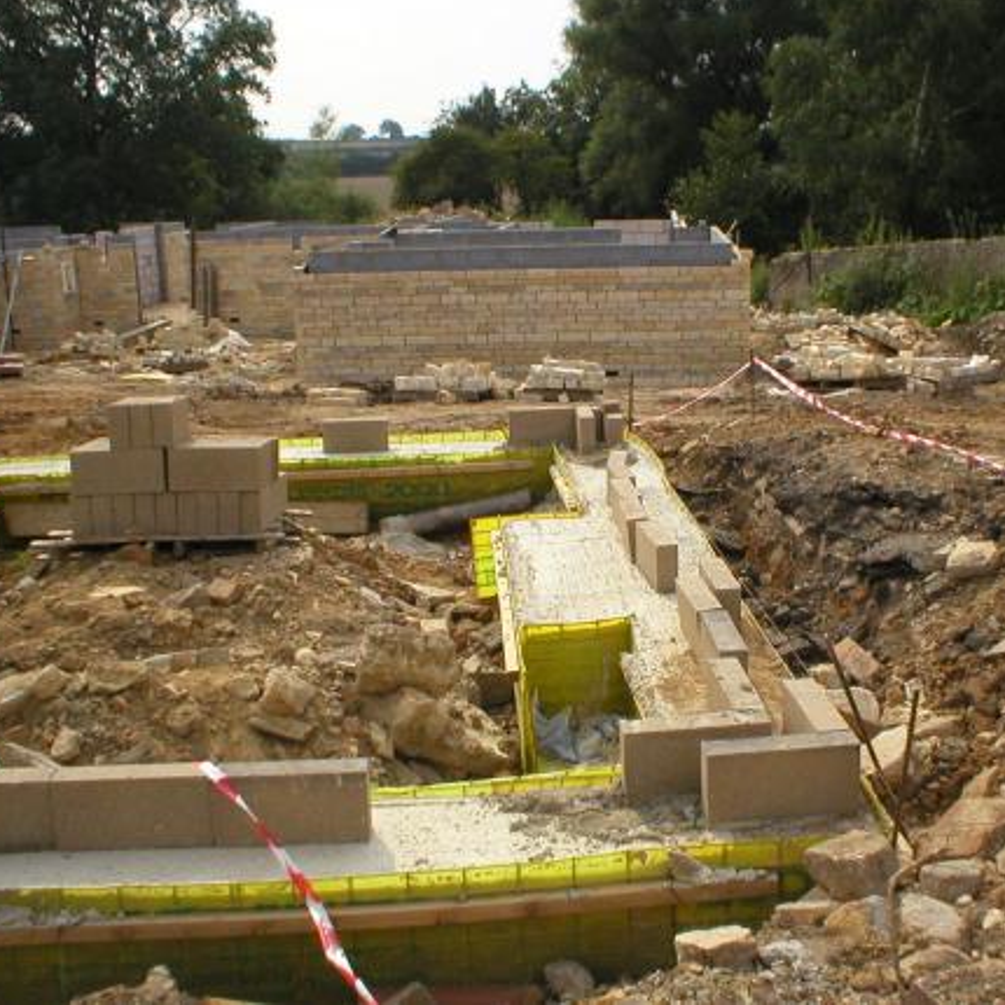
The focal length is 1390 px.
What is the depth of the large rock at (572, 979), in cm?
469.5
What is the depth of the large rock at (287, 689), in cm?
613.7
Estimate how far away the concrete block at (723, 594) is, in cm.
698.4
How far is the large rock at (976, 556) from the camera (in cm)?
744.1
